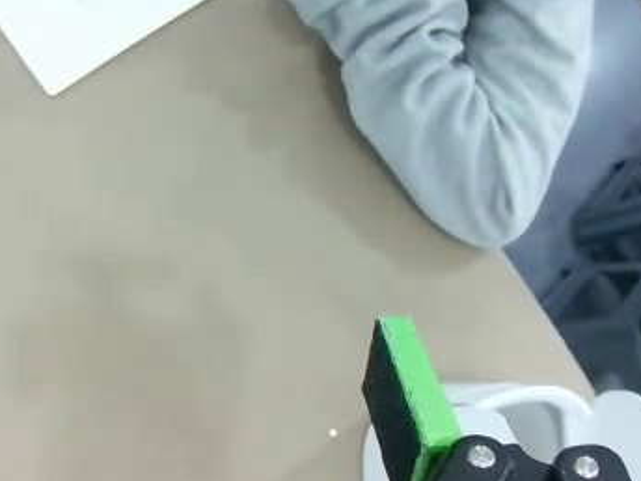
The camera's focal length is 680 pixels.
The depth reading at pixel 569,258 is 65.8 inches.
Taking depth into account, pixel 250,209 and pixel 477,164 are 7.1 inches apart.
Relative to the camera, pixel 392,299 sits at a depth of 21.8 inches.
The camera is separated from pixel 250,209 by 21.0 inches.
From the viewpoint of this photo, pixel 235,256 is 20.6 inches away.
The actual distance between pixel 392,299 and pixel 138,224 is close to 8.3 inches.
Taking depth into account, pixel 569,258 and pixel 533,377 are 46.6 inches apart.
